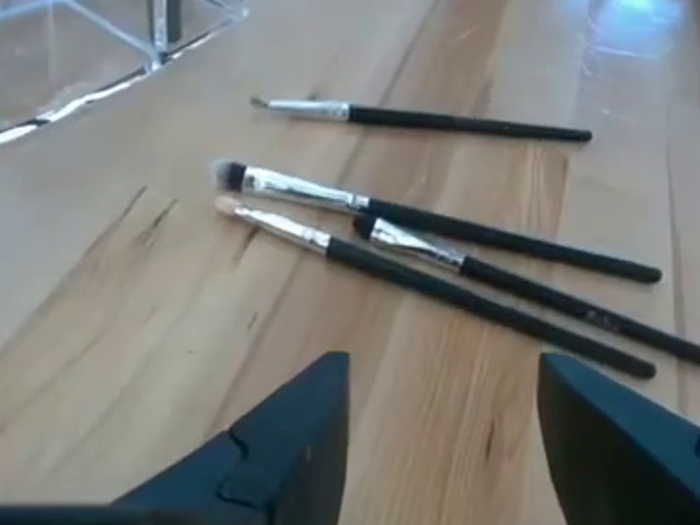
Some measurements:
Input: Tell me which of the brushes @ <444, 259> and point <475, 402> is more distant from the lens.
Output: The brushes @ <444, 259>
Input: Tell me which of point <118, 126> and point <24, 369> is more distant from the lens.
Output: Point <118, 126>
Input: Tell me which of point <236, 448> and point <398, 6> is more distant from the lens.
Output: Point <398, 6>
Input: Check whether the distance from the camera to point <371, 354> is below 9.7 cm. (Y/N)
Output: N
